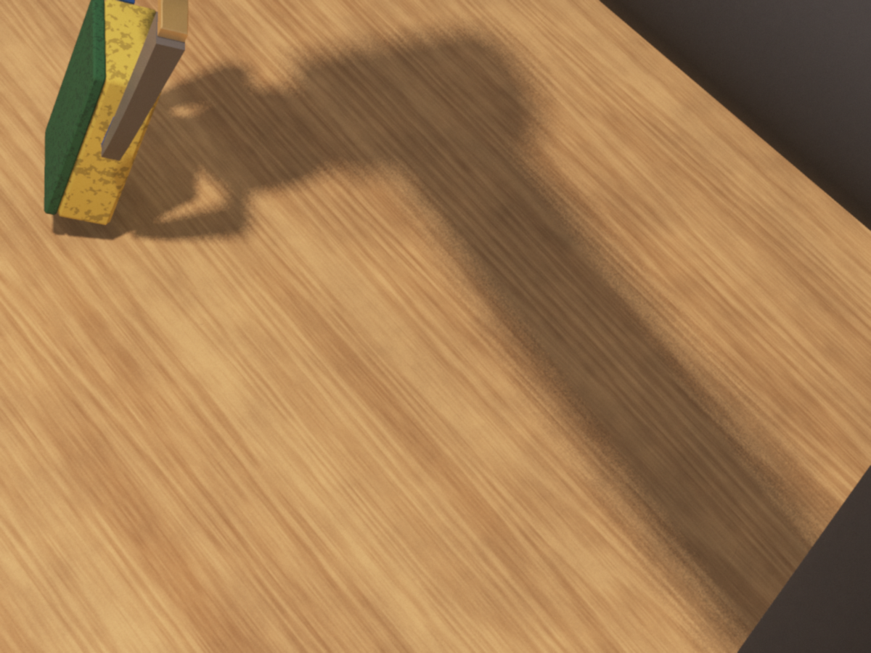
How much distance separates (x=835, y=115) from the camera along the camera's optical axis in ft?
1.296

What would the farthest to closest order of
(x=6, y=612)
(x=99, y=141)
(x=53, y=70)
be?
(x=53, y=70) → (x=99, y=141) → (x=6, y=612)

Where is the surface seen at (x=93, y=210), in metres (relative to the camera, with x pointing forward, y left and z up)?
(0.918, 0.167, 0.057)

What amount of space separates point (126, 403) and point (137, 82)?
15.6cm

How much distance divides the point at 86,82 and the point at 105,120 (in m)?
0.020

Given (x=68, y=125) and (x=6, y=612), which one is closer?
(x=6, y=612)

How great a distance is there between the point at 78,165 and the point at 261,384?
13.7 cm

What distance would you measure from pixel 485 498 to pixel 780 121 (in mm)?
488

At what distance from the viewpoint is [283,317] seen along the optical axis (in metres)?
0.933

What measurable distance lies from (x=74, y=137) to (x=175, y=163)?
4.38 inches

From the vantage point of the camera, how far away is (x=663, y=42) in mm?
460

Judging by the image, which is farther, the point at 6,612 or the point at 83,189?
the point at 83,189

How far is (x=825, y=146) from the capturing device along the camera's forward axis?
0.401 metres

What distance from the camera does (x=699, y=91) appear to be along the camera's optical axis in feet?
3.662

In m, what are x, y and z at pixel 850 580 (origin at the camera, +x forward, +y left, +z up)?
(0.416, -0.092, -0.056)

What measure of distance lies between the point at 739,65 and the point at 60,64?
65.9cm

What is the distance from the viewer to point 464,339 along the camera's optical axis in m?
0.948

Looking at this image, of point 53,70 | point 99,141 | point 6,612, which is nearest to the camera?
point 6,612

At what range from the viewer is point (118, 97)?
86.7cm

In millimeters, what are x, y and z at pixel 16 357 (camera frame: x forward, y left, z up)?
(882, 197, -14)

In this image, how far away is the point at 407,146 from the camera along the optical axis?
3.388 feet

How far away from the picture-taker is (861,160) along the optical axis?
389mm

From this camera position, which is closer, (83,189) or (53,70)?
(83,189)
